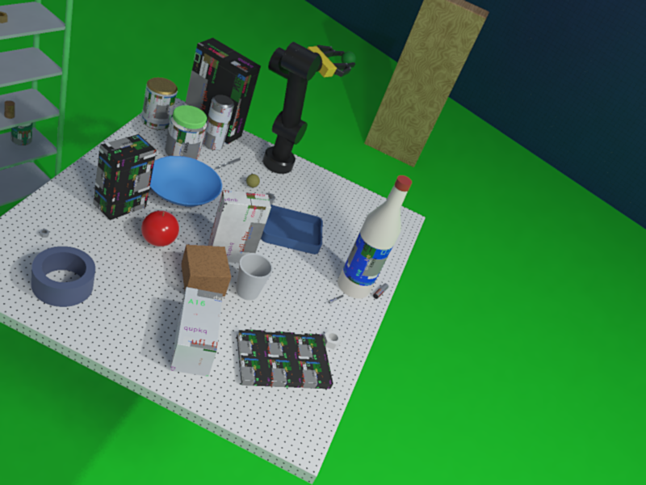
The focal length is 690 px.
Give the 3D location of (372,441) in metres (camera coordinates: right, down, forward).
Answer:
(0.172, 0.688, 2.372)

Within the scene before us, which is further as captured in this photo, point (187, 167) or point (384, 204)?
point (187, 167)

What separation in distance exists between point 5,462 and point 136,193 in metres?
1.014

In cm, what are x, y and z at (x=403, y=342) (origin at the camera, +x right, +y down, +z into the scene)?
(32.4, 40.2, 277.0)

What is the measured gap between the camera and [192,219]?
1.516 meters

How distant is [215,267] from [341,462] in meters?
1.182

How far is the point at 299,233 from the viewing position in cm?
158.8

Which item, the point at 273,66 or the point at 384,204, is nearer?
the point at 384,204

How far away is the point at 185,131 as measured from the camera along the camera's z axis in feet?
5.188

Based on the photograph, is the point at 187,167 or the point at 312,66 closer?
the point at 312,66

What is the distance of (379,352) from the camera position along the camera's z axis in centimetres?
269.0

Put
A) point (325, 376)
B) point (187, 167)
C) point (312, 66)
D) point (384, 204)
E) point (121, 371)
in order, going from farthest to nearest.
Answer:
point (187, 167) → point (312, 66) → point (384, 204) → point (325, 376) → point (121, 371)

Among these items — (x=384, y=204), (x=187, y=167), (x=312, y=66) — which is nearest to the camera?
(x=384, y=204)

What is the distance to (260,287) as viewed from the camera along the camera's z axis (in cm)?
136.5

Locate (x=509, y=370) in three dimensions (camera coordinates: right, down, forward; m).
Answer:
(0.769, 0.529, 2.836)

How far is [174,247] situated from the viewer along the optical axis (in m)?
1.435

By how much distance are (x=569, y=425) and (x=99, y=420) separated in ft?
5.825

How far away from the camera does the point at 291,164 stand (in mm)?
1732

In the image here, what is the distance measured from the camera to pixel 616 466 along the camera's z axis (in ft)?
8.635

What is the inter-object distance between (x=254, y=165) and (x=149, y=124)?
277 millimetres

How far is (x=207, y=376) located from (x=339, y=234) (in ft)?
1.790

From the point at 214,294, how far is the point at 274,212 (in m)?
0.389

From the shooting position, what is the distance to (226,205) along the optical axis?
1.341 meters
